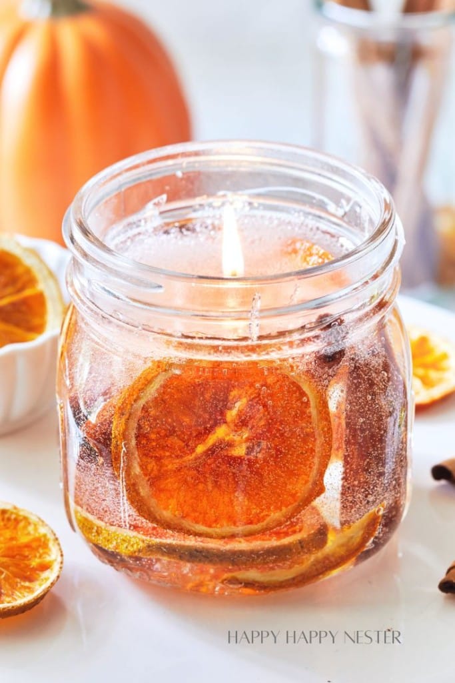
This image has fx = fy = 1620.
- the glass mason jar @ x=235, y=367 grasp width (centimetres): 8.2
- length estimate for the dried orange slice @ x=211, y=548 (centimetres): 5.7
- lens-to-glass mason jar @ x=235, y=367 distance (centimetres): 36.9
